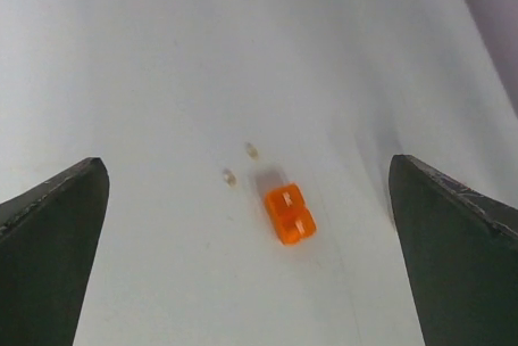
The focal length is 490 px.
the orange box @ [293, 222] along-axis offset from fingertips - 15.4 centimetres.
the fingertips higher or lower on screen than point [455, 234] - Higher.
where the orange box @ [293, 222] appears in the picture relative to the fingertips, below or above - Below.
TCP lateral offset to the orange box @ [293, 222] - Right by 4.5 centimetres.
